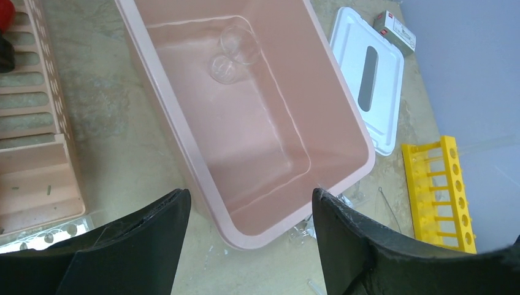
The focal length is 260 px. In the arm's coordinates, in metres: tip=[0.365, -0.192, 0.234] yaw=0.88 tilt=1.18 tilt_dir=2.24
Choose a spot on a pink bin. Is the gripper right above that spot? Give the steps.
Pink bin: at (266, 133)
Where the gripper would land: (210, 205)
Gap right in the image ≈ 0.124 m
Gap up in the image ≈ 0.127 m
Image right, in the arm's axes = (cos(yaw), sin(yaw)) = (cos(0.88), sin(0.88)) = (0.637, 0.771)
Image up, in the arm's axes = (-sin(yaw), cos(yaw)) = (-0.771, 0.637)
Move = gap right · image right + gap up · image up = 0.124 · (0.637, 0.771) + 0.127 · (-0.771, 0.637) = (-0.019, 0.177) m
Goal = tip + move = (0.365, -0.192) + (-0.019, 0.177) = (0.346, -0.015) m
Distance to move = √((-0.019)² + 0.177²) = 0.178 m
Lined up (within 0.02 m)? 0.178 ≥ 0.02, so no
